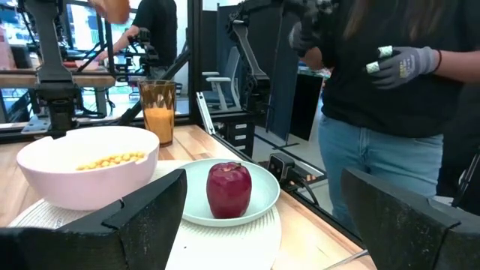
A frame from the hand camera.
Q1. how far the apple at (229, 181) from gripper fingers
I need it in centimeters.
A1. 22.1

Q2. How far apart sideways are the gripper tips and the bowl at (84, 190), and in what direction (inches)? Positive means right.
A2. -8.5

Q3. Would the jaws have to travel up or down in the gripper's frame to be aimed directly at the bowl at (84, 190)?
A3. down

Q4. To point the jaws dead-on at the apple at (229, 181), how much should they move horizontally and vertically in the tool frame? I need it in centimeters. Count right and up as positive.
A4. -2.8, -11.0

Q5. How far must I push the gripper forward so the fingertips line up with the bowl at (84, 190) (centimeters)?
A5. 17.2

